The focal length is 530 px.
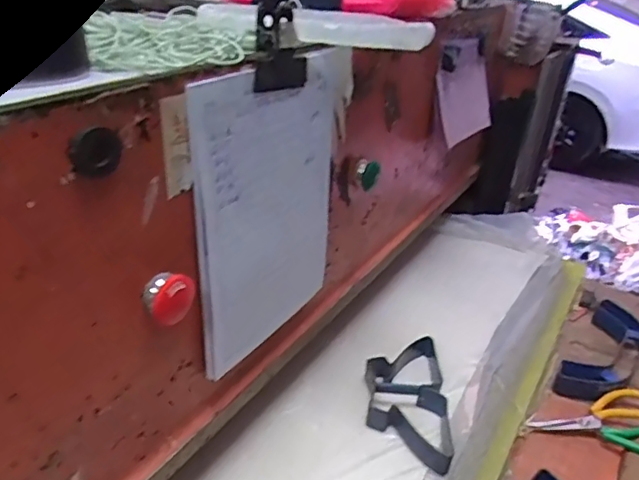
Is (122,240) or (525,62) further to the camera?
(525,62)

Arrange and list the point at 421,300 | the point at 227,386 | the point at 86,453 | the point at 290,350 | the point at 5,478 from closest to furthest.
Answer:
1. the point at 5,478
2. the point at 86,453
3. the point at 227,386
4. the point at 290,350
5. the point at 421,300

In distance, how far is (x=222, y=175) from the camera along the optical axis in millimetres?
421

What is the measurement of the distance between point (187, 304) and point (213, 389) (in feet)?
0.399

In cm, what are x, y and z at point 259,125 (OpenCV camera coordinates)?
(-5.1, -9.7, 44.8)

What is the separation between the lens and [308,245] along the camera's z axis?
0.571 meters

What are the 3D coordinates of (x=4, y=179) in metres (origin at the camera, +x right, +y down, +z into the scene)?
(-0.169, -0.032, 0.285)

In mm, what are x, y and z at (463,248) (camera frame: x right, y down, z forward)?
(278, 16, 1027)

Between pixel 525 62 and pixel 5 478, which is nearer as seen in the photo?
pixel 5 478

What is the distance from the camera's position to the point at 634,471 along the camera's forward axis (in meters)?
0.611

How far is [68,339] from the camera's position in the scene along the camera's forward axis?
34.9cm

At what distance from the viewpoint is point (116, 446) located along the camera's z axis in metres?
0.423

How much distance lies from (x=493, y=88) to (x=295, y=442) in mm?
786

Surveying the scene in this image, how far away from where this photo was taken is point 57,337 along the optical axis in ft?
1.120

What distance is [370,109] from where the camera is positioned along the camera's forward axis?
63.7 centimetres

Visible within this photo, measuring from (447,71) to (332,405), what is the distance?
489 mm

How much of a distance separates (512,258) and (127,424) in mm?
805

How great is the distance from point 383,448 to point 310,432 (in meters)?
0.087

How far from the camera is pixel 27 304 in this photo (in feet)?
1.032

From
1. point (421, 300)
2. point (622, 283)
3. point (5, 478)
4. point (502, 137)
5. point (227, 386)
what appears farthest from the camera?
point (622, 283)

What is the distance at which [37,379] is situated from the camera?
13.30 inches

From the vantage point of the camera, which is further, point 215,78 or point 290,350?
point 290,350

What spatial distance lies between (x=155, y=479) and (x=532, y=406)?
0.491 meters
